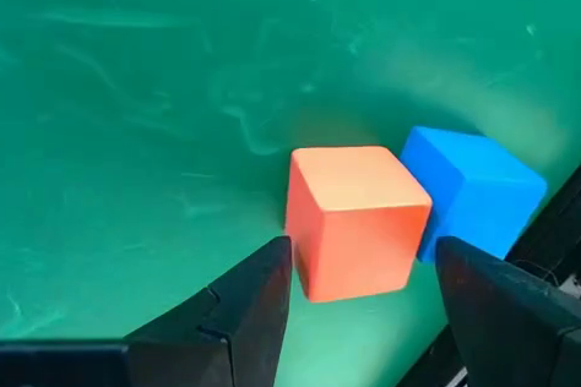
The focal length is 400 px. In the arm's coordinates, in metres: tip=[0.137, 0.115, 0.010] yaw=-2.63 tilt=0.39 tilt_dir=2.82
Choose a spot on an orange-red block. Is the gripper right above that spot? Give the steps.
Orange-red block: at (358, 202)
Going straight down, the gripper lands at: (374, 257)
Gap right in the image ~ -0.007 m
Gap up in the image ~ 0.023 m
Image right, in the arm's axes = (cos(yaw), sin(yaw)) = (cos(-2.63), sin(-2.63)) = (-0.872, -0.490)
Image up, in the arm's axes = (-sin(yaw), cos(yaw)) = (0.490, -0.872)
Move = gap right * image right + gap up * image up = -0.007 * (-0.872, -0.490) + 0.023 * (0.490, -0.872) = (0.017, -0.017) m
Goal = tip + move = (0.137, 0.115) + (0.017, -0.017) = (0.154, 0.098) m
Distance to move = sqrt(0.017**2 + (-0.017)**2) = 0.024 m
Lined up (within 0.02 m)? 0.024 >= 0.02, so no
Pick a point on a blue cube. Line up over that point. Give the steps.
Blue cube: at (487, 191)
Going straight down, the gripper lands at: (374, 257)
Gap right in the image ~ 0.027 m
Gap up in the image ~ 0.021 m
Image right, in the arm's axes = (cos(yaw), sin(yaw)) = (cos(-2.63), sin(-2.63)) = (-0.872, -0.490)
Image up, in the arm's axes = (-sin(yaw), cos(yaw)) = (0.490, -0.872)
Move = gap right * image right + gap up * image up = 0.027 * (-0.872, -0.490) + 0.021 * (0.490, -0.872) = (-0.013, -0.032) m
Goal = tip + move = (0.137, 0.115) + (-0.013, -0.032) = (0.124, 0.083) m
Distance to move = sqrt((-0.013)**2 + (-0.032)**2) = 0.035 m
Lined up to begin with (within 0.02 m)? 0.035 >= 0.02, so no
